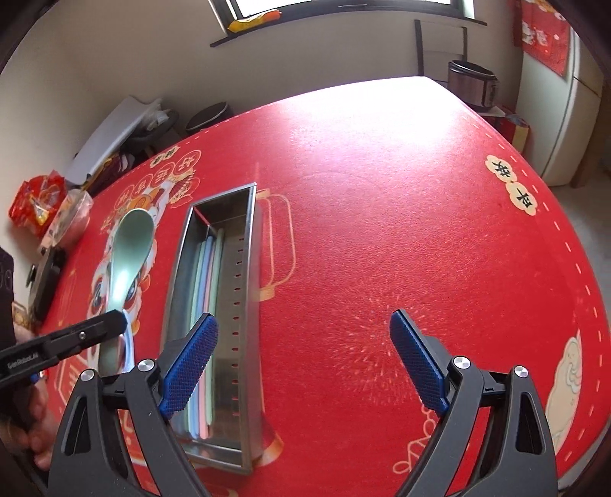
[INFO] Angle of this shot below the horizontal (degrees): 56 degrees
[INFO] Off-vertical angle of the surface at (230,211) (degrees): 7 degrees
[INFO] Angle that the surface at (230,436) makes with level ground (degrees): 1 degree
